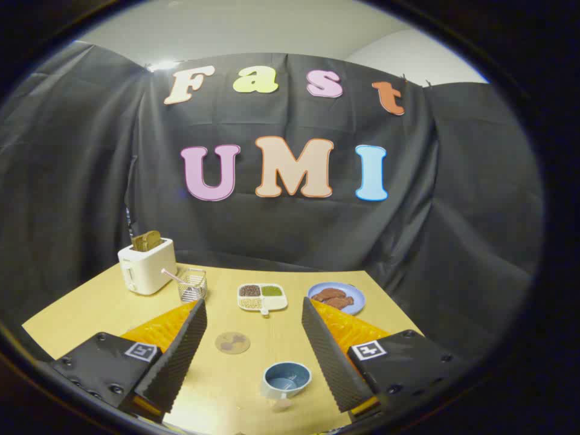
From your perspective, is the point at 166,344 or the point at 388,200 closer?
the point at 166,344

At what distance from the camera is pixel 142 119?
2.137 feet

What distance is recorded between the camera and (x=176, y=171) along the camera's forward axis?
738mm

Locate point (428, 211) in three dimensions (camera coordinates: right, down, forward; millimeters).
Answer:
(648, -41, 756)

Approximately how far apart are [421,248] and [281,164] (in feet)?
2.496

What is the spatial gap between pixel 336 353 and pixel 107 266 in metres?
1.085

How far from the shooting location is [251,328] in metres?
0.402

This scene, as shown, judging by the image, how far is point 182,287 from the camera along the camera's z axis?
45.2 cm

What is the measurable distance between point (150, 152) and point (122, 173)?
185 millimetres

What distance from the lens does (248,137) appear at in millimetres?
736

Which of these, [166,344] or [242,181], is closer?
[166,344]

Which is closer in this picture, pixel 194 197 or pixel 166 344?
pixel 166 344

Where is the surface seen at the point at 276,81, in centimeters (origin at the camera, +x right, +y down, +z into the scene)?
(-2.9, -70.6, 68.7)

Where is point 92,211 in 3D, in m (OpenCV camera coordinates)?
(-0.889, -0.049, 0.559)

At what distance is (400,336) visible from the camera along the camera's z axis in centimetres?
7.0

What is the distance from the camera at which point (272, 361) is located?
11.86 inches

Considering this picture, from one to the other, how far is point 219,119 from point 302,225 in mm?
630

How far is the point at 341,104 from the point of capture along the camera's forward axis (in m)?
0.729

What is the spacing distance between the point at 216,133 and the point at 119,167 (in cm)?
51.5

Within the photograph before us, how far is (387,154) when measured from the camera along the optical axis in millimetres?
777

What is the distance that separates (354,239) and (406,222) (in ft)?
0.895
